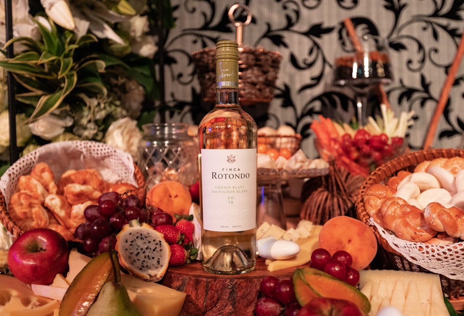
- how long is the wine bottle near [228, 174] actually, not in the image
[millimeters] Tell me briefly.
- About 288 millimetres.
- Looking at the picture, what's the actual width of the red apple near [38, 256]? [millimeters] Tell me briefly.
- 79 millimetres
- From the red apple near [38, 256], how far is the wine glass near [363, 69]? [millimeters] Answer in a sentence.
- I get 677 millimetres.
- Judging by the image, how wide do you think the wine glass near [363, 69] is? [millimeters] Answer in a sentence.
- I'd estimate 106 millimetres.
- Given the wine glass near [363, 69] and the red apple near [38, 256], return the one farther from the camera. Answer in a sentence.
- The wine glass is further.
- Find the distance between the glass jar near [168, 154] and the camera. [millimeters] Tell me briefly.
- 1008 millimetres.
